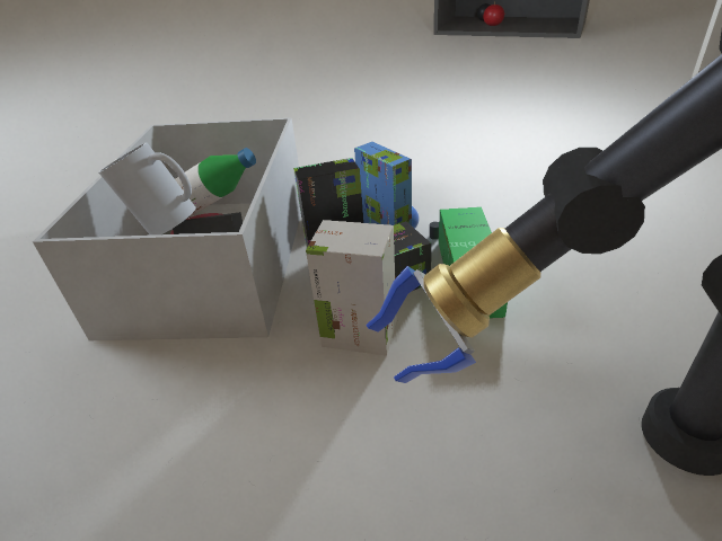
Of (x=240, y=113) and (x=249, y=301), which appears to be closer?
(x=249, y=301)

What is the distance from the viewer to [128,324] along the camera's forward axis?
2.208 ft

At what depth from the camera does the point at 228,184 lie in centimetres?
81.1

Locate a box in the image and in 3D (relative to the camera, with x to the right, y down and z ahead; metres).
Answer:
[385,185], at (0.037, -0.129, 0.743)

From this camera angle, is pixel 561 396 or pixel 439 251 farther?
pixel 439 251

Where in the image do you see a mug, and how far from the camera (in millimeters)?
[150,188], 656 millimeters

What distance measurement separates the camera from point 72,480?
524mm

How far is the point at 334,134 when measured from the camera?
1.244m

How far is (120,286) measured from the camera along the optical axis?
0.632 metres

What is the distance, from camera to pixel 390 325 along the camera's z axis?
64.2 centimetres

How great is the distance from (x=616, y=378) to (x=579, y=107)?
3.046 feet

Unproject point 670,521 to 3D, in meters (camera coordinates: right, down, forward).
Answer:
(0.285, 0.231, 0.451)

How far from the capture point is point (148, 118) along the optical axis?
56.51 inches

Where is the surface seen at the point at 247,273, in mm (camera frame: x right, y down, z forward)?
(-141, 4, 610)

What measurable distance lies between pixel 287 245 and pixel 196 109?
0.876 metres

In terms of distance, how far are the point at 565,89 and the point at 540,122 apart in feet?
0.877

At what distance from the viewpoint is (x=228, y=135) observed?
896mm

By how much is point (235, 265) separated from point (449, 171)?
589 millimetres

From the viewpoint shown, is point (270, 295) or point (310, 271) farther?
point (270, 295)
